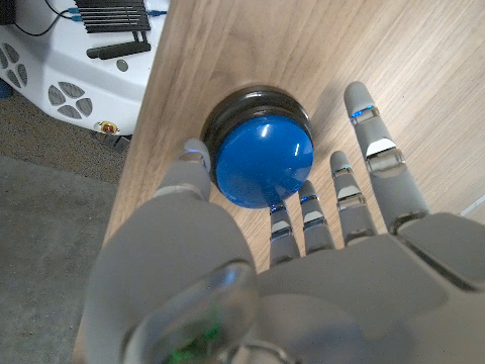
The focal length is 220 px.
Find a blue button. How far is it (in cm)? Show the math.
Position in the image: (264, 163)
Edge pixels: (216, 161), (312, 161)
Apparent size = 312 - 216 = 96 px
Actual size ≈ 6.6 cm
Distance from the camera = focal length × actual size / apparent size = 220 × 6.6 / 96 = 15.1 cm
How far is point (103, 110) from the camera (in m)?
0.620
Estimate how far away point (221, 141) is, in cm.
14.5
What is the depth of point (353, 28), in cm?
14.5
